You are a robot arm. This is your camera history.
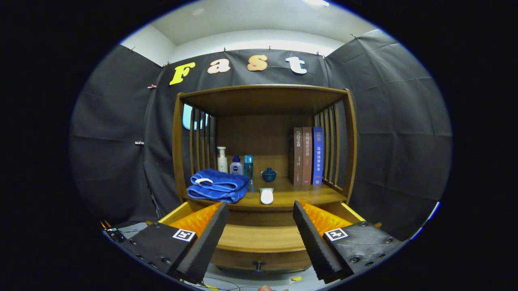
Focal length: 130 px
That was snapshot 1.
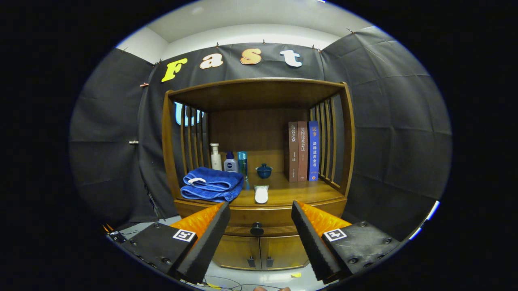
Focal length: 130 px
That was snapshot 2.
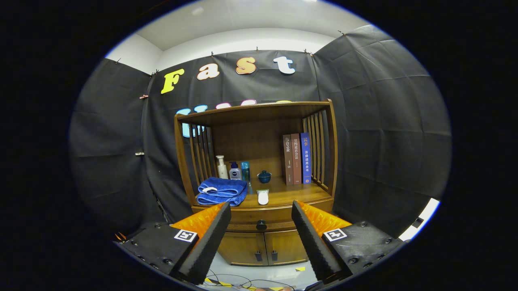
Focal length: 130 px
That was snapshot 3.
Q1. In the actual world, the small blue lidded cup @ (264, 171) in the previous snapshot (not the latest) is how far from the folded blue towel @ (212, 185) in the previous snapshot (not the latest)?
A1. About 0.236 metres, straight-line.

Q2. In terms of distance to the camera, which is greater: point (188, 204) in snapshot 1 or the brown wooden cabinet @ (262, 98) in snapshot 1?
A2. The brown wooden cabinet @ (262, 98) in snapshot 1 is more distant.

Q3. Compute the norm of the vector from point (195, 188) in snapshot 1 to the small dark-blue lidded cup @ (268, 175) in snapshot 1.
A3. Roughly 0.304 metres in a straight line.

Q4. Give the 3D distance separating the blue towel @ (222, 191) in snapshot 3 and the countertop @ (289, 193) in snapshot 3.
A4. Looks like 0.257 metres.

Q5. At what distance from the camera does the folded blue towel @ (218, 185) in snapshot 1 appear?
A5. It's 0.374 metres away.

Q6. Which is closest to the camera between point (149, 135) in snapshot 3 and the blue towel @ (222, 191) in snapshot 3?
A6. The blue towel @ (222, 191) in snapshot 3 is closer.

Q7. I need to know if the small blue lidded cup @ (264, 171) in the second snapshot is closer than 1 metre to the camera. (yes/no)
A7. Yes.

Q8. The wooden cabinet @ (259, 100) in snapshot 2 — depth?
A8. Roughly 0.478 metres.

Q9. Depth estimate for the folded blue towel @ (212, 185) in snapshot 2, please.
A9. I'd say 0.362 metres.

